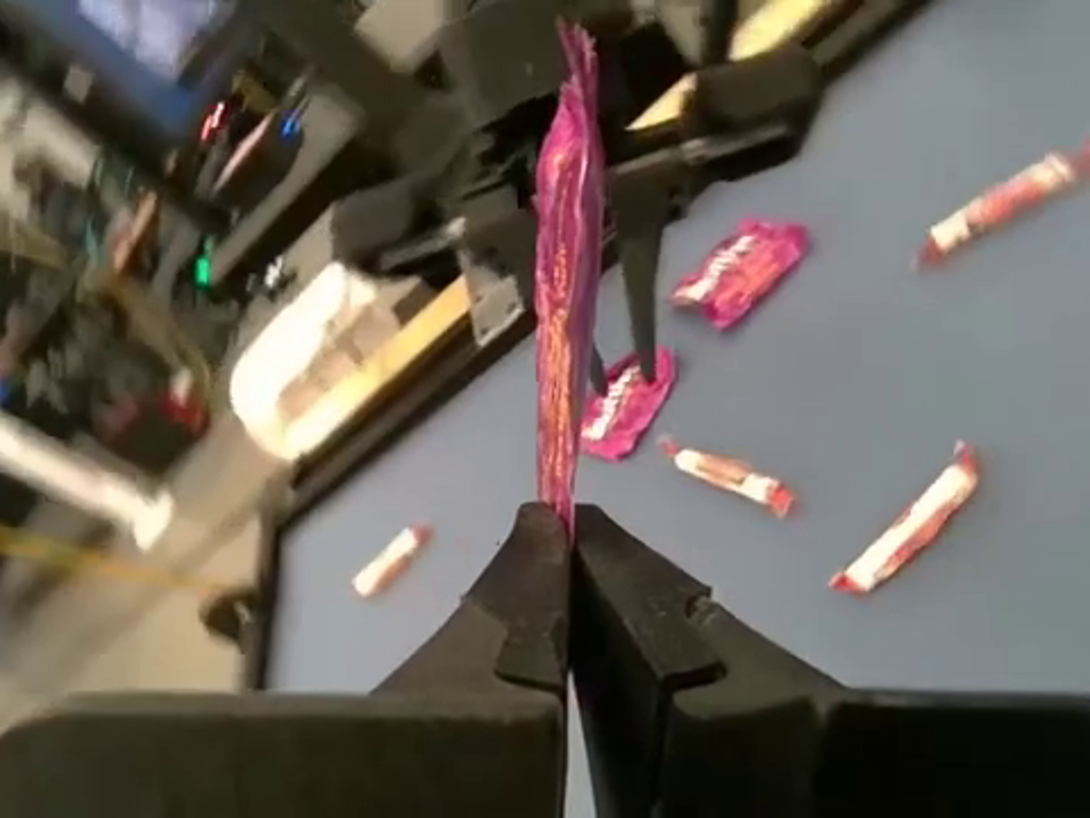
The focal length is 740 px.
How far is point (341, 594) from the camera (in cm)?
59.4
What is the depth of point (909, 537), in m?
0.304
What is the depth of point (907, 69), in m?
0.476
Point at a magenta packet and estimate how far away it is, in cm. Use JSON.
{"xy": [759, 253], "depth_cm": 46.8}
